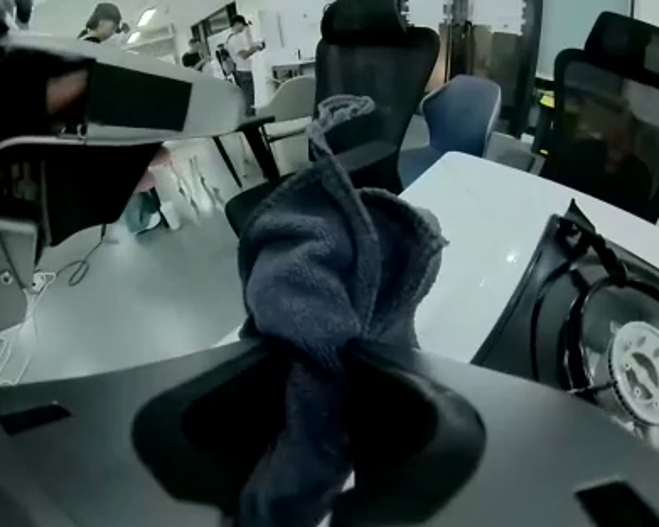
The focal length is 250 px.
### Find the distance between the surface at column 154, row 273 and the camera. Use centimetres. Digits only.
137.0

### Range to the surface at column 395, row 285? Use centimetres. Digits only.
10.6

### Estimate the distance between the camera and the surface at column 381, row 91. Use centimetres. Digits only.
68.8

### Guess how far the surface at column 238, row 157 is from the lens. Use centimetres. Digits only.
221.0

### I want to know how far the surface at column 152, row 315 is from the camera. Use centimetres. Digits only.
118.0

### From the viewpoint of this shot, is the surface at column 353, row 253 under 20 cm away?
Yep

